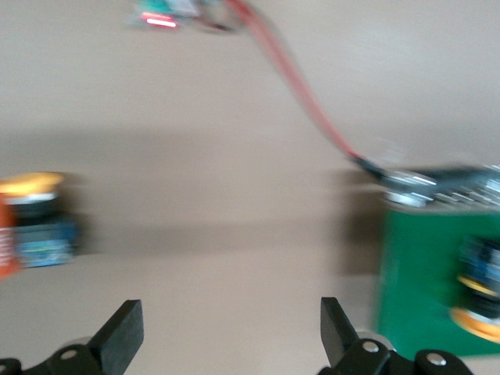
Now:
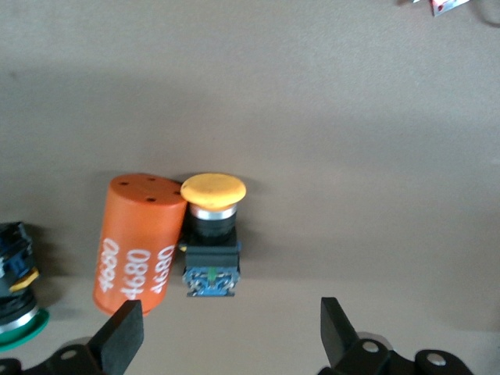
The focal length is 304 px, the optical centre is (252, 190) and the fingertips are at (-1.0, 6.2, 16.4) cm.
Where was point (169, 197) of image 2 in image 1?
out of view
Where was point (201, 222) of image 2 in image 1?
[19, 206]
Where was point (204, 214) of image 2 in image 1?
[19, 200]
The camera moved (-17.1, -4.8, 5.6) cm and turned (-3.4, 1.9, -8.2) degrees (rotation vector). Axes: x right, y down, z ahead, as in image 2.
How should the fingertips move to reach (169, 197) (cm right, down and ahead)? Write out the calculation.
Same point in image 1: out of view, so can't triangulate
Depth: about 17.7 cm
Right of the camera = (x - centre x) * depth / focal length = (169 - 252) * 17.7 / 304 = -4.8 cm
Down from the camera = (y - centre y) * depth / focal length = (197 - 190) * 17.7 / 304 = 0.4 cm
Offset = (right, down, depth) - fingertips = (-4.8, 0.4, 17.7) - (-1.0, 6.2, 16.4) = (-3.8, -5.8, 1.3) cm
Between the fingers? no
